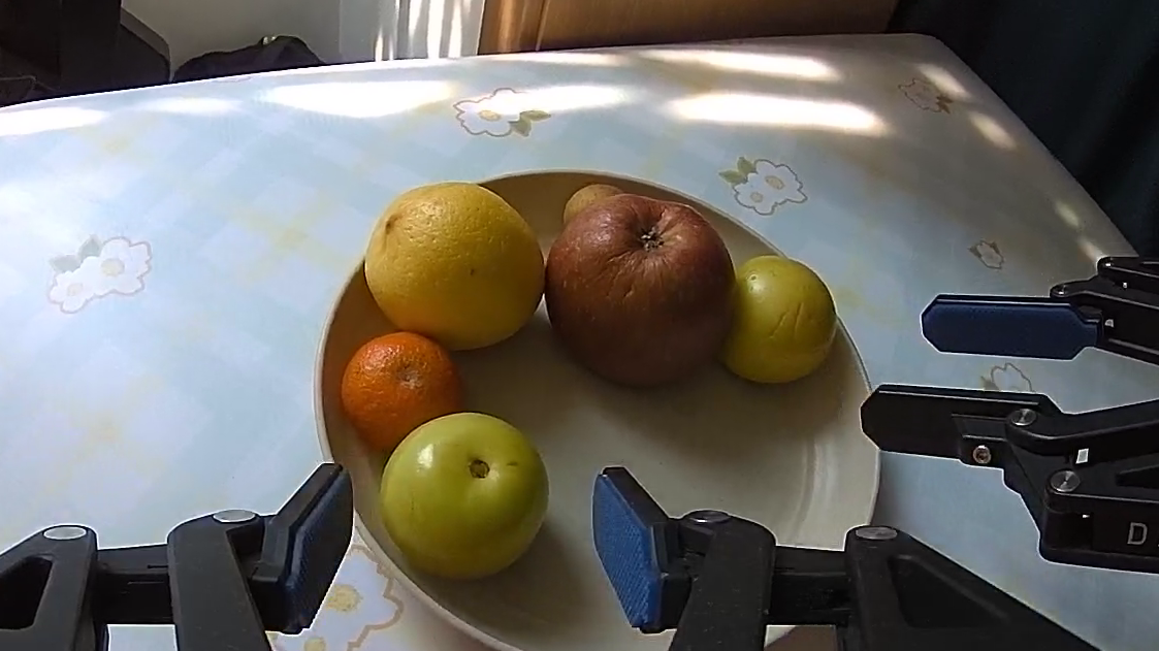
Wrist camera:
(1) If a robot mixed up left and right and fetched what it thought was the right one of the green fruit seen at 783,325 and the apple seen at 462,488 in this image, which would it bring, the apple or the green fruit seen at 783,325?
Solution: The apple
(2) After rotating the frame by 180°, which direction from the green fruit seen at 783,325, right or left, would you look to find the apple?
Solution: Right
